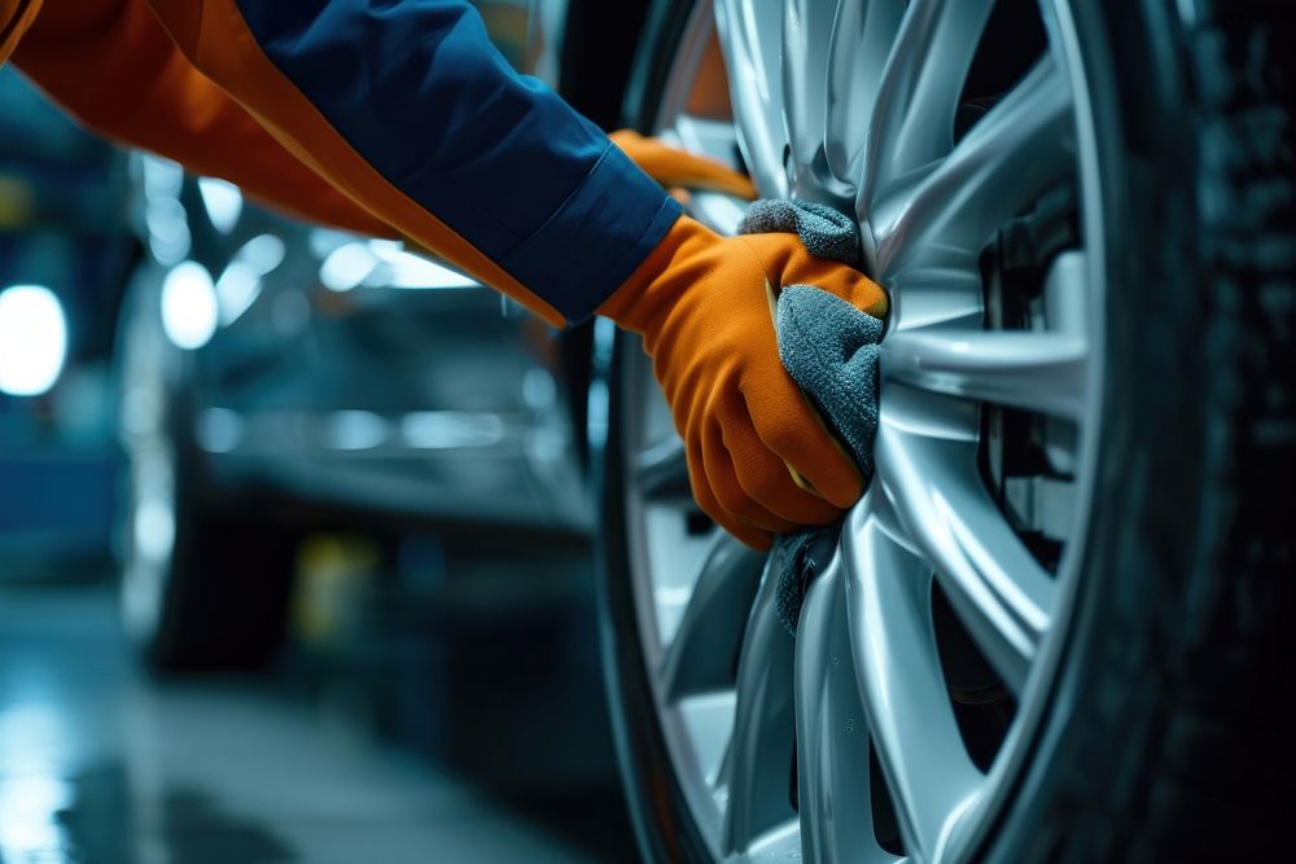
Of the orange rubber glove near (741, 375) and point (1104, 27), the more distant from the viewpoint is the orange rubber glove near (741, 375).
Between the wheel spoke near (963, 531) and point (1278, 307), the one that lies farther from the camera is the wheel spoke near (963, 531).
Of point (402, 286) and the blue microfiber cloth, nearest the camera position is the blue microfiber cloth.
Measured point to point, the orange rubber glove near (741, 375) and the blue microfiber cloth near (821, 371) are 5 centimeters apart.
